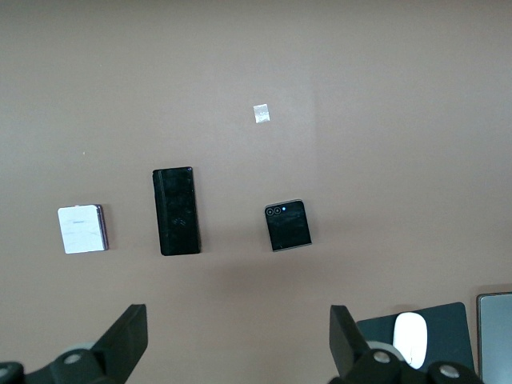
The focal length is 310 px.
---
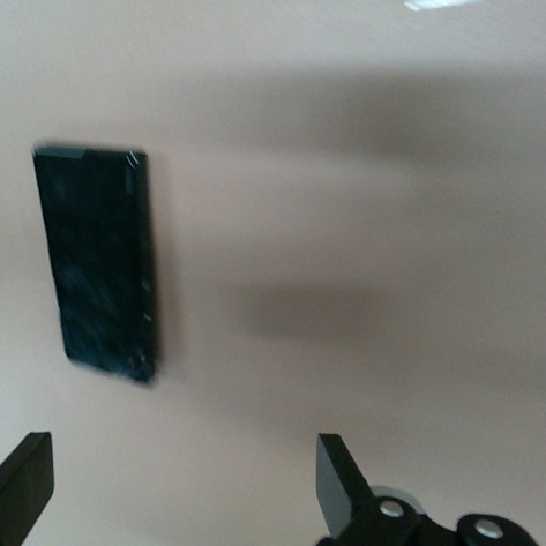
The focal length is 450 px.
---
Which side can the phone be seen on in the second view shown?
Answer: Left
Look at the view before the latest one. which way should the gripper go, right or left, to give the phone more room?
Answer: Right
